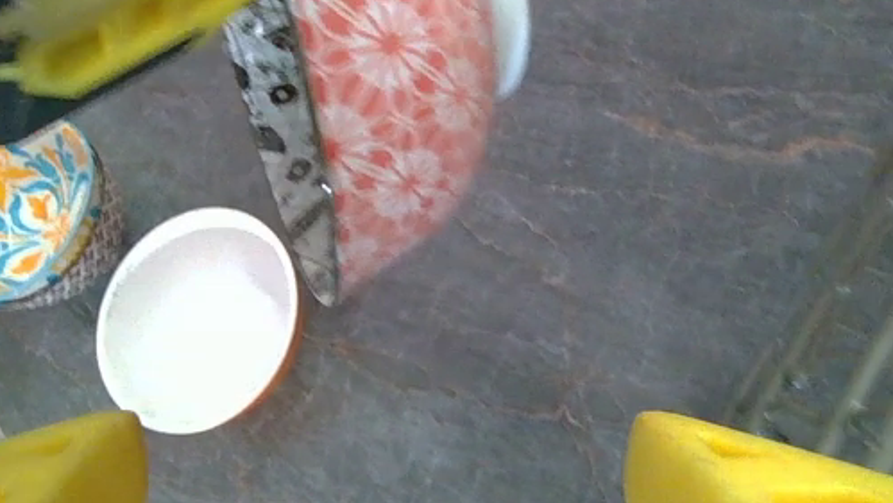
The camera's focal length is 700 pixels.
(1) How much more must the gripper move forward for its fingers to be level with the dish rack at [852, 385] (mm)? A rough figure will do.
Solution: 172
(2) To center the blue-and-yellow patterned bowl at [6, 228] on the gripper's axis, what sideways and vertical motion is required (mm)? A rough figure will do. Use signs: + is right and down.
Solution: [-245, 150]
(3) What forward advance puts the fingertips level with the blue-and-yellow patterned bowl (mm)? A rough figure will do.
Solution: 321
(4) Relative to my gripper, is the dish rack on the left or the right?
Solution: right
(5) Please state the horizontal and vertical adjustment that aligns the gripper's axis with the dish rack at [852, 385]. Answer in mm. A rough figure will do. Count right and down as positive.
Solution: [210, 146]
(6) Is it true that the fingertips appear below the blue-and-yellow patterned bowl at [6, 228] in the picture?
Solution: yes
